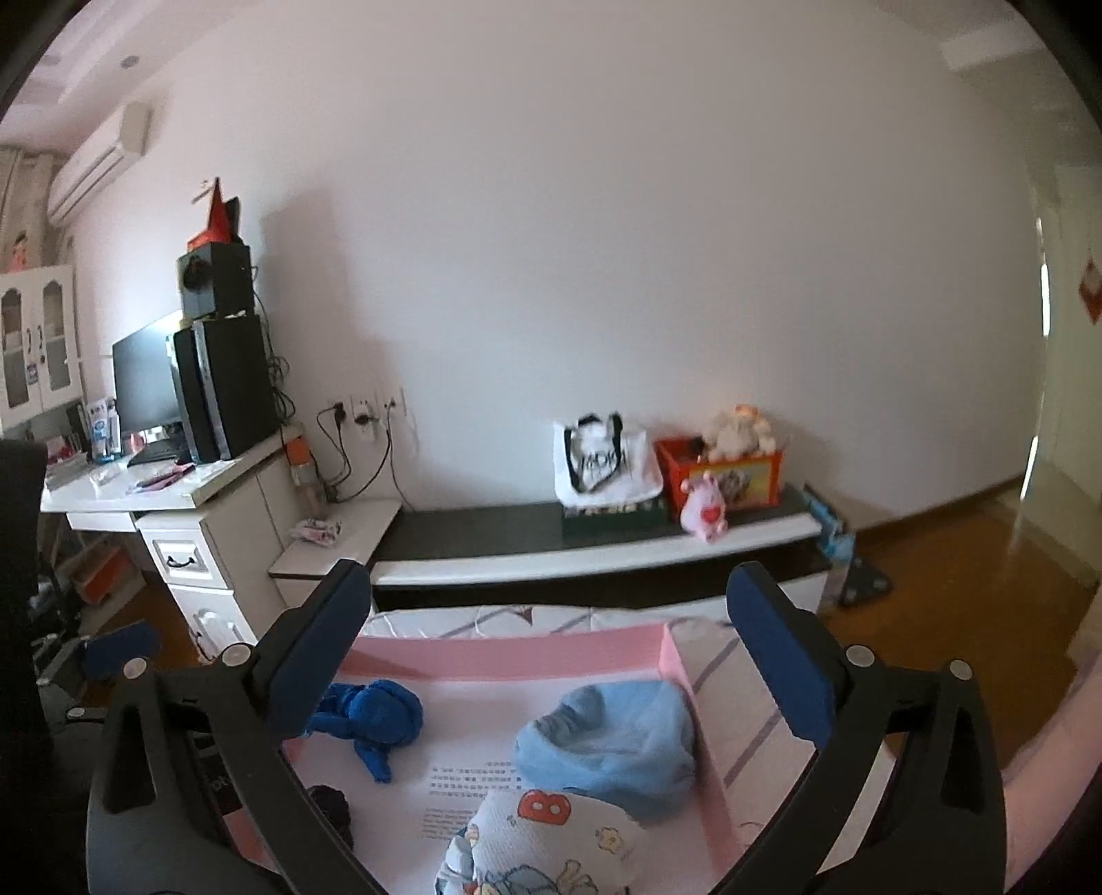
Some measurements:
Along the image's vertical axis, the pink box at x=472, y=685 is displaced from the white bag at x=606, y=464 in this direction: down.
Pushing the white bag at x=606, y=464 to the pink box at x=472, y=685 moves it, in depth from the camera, closer
